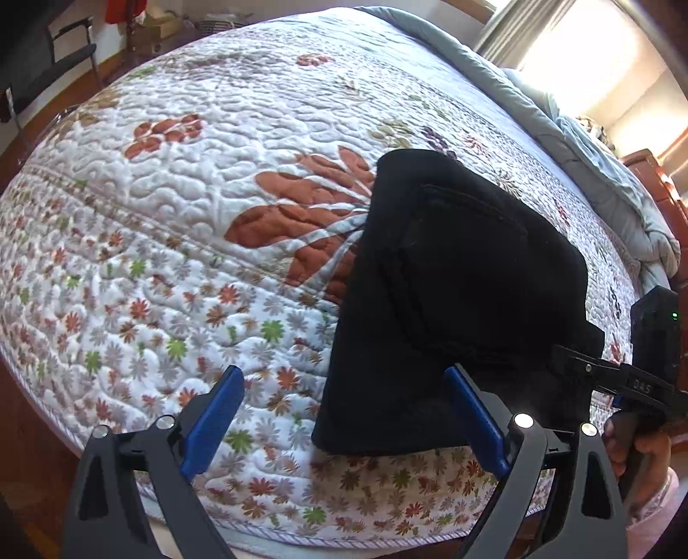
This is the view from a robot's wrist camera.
Q: Point to a floral quilt, then give the depth in meters. Write "none" for anything that's not in the picture.
A: (x=193, y=206), 0.15 metres
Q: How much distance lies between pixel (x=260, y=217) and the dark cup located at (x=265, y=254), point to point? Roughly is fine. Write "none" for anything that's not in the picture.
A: none
